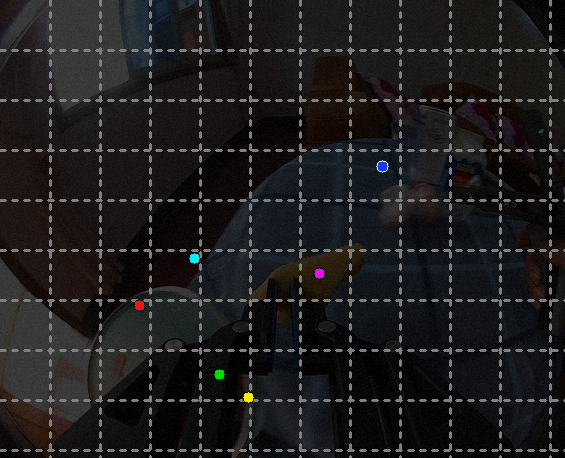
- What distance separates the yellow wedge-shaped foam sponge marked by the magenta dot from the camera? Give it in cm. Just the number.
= 13.7
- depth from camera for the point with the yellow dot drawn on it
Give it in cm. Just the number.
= 13.0
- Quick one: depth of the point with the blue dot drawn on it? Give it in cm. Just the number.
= 35.9
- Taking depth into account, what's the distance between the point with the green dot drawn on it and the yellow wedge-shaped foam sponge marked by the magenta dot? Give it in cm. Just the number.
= 9.5
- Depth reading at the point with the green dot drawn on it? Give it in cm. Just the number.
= 5.3
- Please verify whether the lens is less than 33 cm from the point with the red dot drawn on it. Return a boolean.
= True
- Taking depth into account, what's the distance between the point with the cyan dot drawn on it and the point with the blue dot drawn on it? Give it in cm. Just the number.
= 102.2
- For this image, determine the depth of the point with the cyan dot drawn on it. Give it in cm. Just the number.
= 109.9
